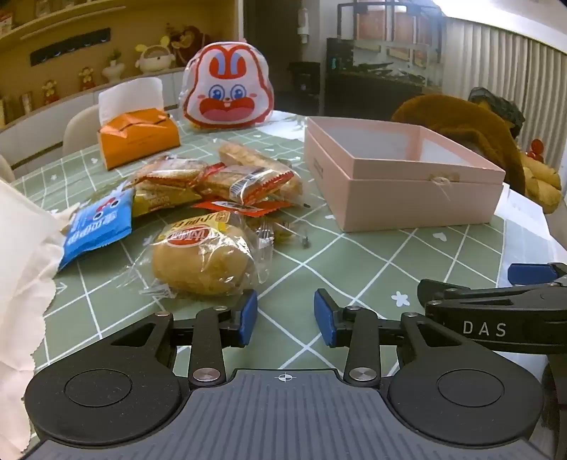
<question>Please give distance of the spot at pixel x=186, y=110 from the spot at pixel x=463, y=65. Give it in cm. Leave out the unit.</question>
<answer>469.2</answer>
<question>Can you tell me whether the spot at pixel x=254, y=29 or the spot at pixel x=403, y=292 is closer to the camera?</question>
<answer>spot at pixel x=403, y=292</answer>
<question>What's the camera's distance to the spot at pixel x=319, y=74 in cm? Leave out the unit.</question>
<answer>206.1</answer>
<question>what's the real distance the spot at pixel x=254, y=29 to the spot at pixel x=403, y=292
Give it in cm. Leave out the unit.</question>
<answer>309.7</answer>
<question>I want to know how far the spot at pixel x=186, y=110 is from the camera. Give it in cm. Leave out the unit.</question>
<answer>51.3</answer>
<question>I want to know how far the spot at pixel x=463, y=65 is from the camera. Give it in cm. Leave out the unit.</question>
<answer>292.7</answer>
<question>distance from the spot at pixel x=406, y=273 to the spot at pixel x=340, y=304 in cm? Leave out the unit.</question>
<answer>6.5</answer>
